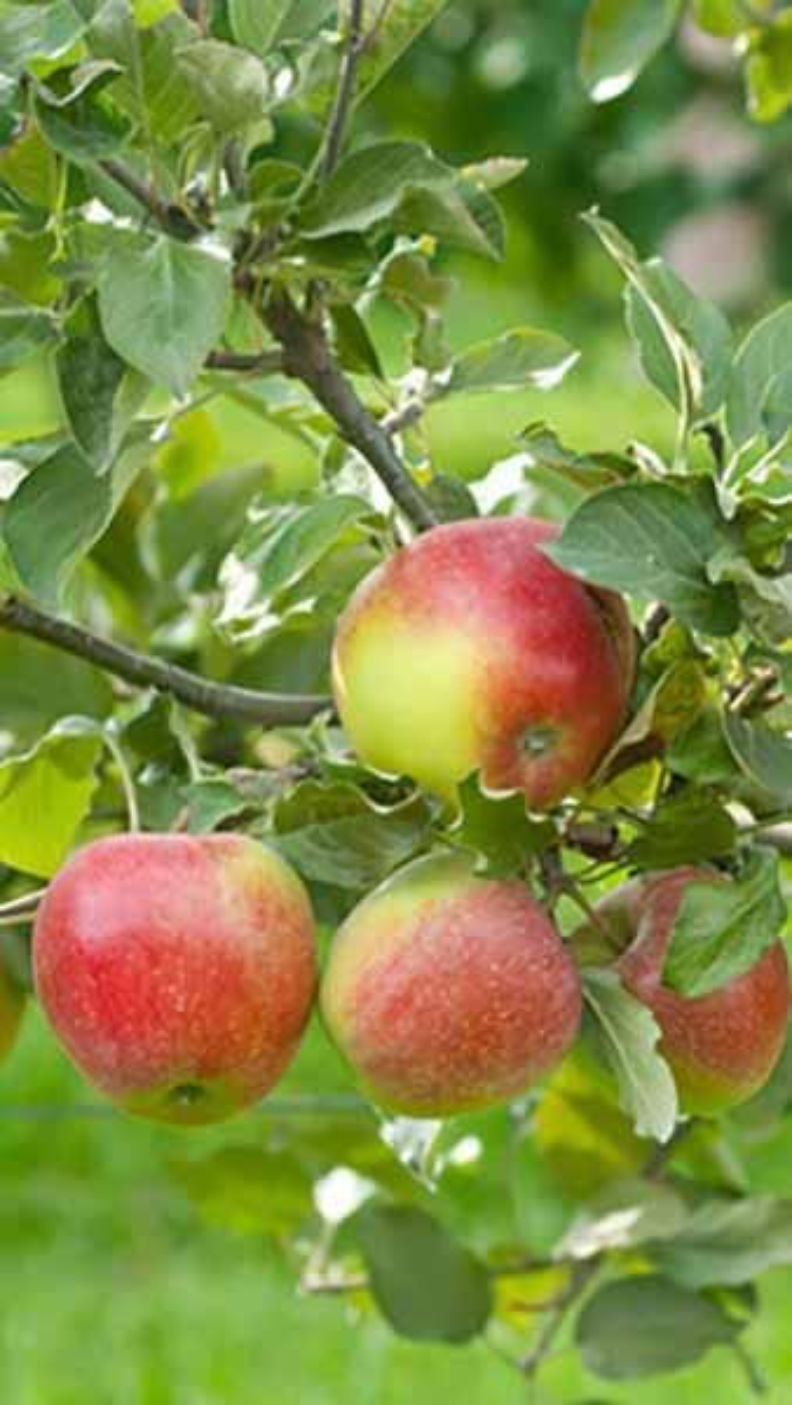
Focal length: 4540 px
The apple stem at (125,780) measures 0.003 metres across.
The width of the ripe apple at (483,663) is 0.075 metres.
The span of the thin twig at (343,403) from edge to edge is 0.008 metres.
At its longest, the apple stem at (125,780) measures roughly 0.029 metres.
